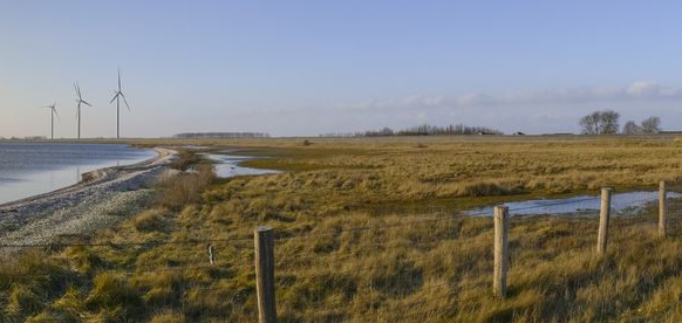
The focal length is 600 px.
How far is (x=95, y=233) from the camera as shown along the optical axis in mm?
17779

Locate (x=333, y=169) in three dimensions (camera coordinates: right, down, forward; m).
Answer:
(-0.69, 0.67, 52.82)

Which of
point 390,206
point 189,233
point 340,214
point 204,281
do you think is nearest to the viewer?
point 204,281

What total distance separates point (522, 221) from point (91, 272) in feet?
39.0

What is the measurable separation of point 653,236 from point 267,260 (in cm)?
1011

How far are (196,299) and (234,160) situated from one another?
6673 centimetres

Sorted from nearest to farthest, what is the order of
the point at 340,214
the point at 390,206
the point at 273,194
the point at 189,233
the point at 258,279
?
the point at 258,279 → the point at 189,233 → the point at 340,214 → the point at 390,206 → the point at 273,194

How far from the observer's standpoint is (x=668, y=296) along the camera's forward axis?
860 cm

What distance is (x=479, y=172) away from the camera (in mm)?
43711

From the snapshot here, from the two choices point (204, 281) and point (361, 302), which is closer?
point (361, 302)

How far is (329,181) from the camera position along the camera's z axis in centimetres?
3662

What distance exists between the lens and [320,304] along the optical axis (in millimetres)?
9187

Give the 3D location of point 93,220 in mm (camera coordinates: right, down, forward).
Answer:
(-8797, 2104, 20924)

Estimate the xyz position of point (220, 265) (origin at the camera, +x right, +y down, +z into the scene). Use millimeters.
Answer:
(-2489, 2147, 12329)

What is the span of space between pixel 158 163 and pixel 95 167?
26.3 feet

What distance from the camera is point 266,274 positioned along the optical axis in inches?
254

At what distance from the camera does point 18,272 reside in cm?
1049

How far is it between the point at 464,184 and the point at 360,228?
17.6 metres

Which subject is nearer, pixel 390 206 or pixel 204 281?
pixel 204 281

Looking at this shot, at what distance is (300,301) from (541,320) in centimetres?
354

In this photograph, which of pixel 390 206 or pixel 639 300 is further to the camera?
pixel 390 206

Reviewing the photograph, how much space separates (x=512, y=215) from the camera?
20171 millimetres

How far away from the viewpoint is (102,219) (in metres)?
21.3
